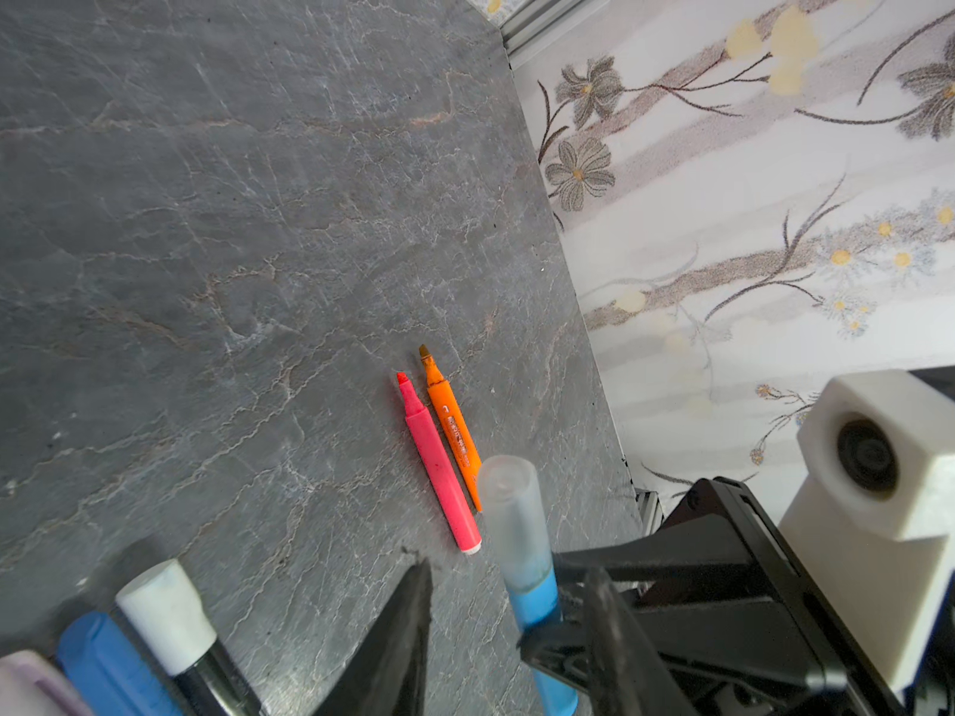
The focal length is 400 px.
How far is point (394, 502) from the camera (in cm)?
22.8
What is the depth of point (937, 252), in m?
0.465
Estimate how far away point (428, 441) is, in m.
0.244
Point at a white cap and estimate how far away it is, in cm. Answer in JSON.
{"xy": [159, 600], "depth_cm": 12.8}
